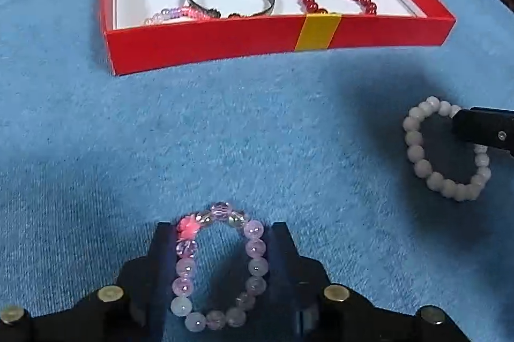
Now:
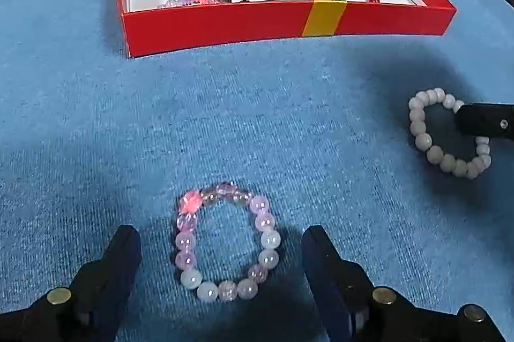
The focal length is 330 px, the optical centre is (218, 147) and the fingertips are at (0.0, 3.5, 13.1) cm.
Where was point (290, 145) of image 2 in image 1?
[279, 171]
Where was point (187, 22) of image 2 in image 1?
[174, 38]
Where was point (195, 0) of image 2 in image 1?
[183, 13]
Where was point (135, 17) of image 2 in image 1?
[120, 35]
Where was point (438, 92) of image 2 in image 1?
[433, 101]
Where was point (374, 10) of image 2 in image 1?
[370, 22]
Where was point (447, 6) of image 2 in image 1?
[446, 16]
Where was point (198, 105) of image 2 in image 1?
[183, 127]
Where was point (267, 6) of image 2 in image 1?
[257, 21]
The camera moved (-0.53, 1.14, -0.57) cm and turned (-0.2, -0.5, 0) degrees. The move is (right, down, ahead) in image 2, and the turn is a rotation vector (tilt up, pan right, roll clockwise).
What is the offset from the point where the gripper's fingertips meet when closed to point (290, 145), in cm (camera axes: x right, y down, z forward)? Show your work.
Match in image 1: (279, 171)
Lens distortion: small
With the camera's turn undone = (279, 171) rotated by (0.2, 0.5, 0) degrees = (282, 170)
Parallax in y = 170 - 145 = 25 px
Pixels from centre = 170 - 147 = 23 px
Depth = (focal length * move down - pixels from centre * move ahead) / parallax = (330 * 1.14 - 23 * (-0.57)) / 25 = (376.2 - (-13.11)) / 25 = 389.31 / 25 = 15.6 cm
Right of the camera = (x - centre x) * depth / focal length = (290 - 218) * 15.6 / 330 = 3.4 cm
Down from the camera = (y - centre y) * depth / focal length = (145 - 147) * 15.6 / 330 = -0.1 cm
Offset = (right, down, depth) - fingertips = (3.4, -0.1, 15.6) - (0.0, 3.5, 13.1) = (3.4, -3.6, 2.5) cm
Between the fingers? no
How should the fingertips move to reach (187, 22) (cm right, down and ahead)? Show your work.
Match in image 1: (174, 38)
Lens distortion: too large to triangulate
Depth ~ 17.6 cm
Right of the camera ~ -1.7 cm
Down from the camera ~ -7.1 cm
Offset = (right, down, depth) - fingertips = (-1.7, -7.1, 17.6) - (0.0, 3.5, 13.1) = (-1.7, -10.6, 4.5) cm
Between the fingers? no
